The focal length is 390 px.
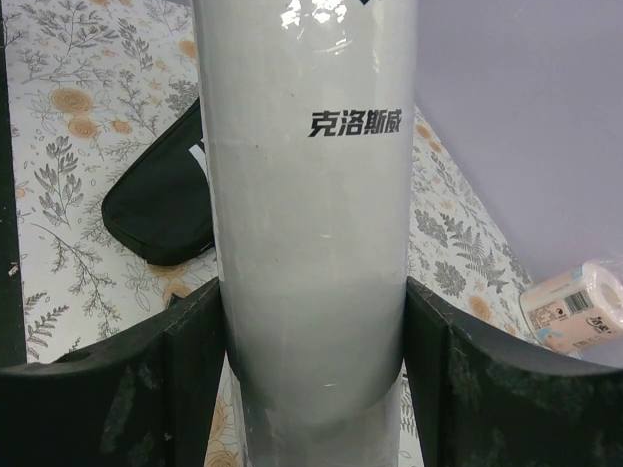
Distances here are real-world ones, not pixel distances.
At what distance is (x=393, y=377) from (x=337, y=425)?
2.3 centimetres

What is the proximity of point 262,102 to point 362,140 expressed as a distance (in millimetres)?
24

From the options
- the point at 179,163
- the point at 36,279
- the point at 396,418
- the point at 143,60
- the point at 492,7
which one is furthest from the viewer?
the point at 492,7

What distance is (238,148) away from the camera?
0.302ft

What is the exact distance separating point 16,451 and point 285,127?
0.071m

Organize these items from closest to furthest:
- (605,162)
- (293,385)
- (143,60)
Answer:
(293,385) → (143,60) → (605,162)

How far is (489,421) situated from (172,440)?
6.9 centimetres

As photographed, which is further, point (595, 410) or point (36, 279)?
point (36, 279)

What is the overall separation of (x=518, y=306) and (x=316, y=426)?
58.8cm

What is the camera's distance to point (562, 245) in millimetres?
635

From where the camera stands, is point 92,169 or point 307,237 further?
point 92,169

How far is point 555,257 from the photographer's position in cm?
64.5

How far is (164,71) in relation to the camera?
0.524 meters

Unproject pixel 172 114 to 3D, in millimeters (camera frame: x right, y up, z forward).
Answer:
(-172, 147, 486)

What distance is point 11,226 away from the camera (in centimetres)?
32.9

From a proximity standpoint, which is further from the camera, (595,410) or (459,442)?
(459,442)

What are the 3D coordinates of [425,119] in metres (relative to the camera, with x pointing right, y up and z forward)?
(0.241, 0.241, 0.827)

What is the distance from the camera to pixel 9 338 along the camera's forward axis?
0.284 meters

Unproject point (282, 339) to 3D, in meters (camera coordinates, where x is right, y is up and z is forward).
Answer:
(-0.008, -0.028, 0.105)

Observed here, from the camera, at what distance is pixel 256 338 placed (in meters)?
0.108

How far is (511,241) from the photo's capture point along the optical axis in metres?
0.704

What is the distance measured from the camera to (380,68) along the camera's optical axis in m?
0.089

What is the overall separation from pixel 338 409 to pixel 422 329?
3.3cm
